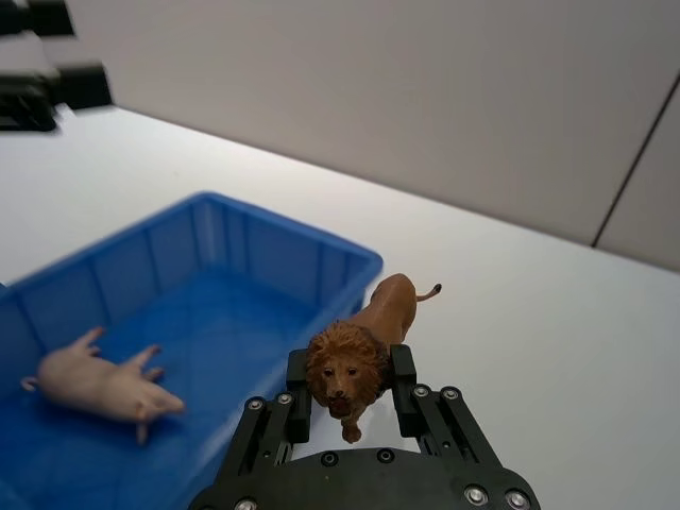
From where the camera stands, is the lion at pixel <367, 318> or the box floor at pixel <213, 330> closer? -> the lion
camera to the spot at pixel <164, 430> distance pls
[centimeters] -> 25.3cm
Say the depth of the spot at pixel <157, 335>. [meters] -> 0.313m
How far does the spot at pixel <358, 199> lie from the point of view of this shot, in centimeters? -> 52.2cm
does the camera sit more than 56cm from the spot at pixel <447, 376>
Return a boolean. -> false
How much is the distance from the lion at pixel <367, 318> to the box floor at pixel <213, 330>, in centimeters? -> 18.6cm
